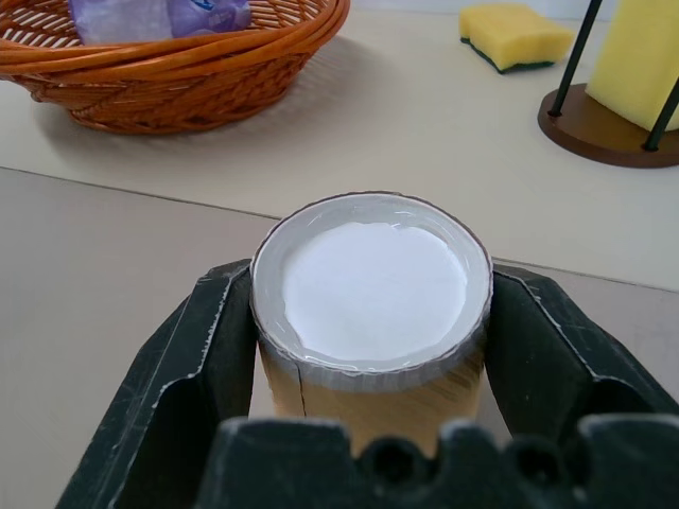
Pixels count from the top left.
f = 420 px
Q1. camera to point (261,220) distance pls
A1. ~23.9 centimetres.

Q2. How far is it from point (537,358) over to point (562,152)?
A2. ~25.7 centimetres.

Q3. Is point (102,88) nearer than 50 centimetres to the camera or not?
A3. Yep.

